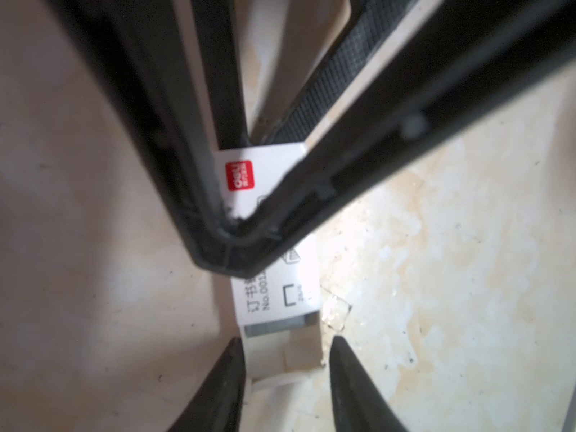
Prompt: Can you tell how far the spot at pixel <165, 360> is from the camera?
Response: Depth: 9.4 cm.

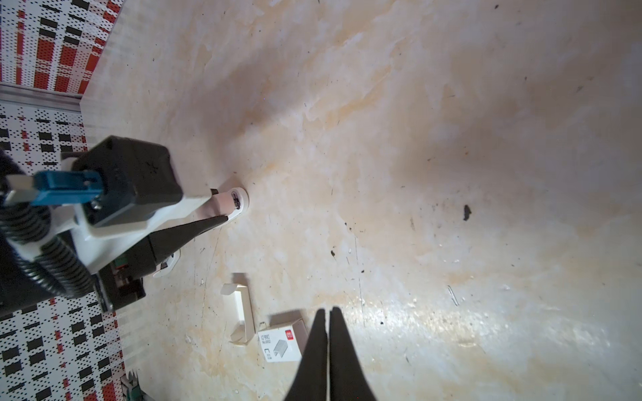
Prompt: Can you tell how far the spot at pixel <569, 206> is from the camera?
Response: Depth: 11.2 cm.

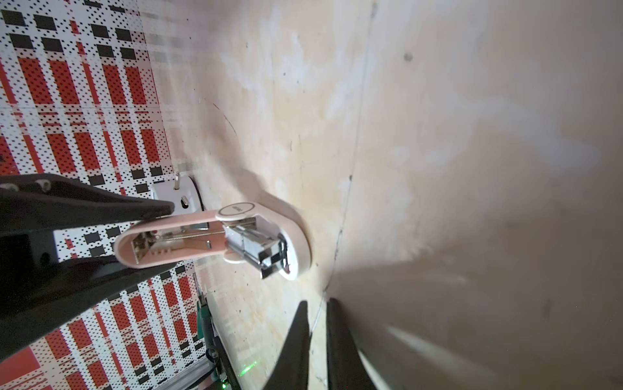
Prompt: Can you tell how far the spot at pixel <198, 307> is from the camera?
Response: Depth: 49.6 cm.

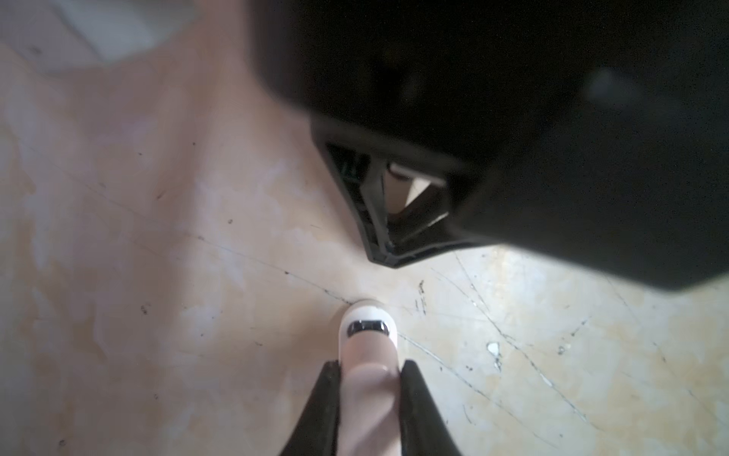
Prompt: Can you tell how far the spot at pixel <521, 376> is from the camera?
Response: Depth: 13.2 cm.

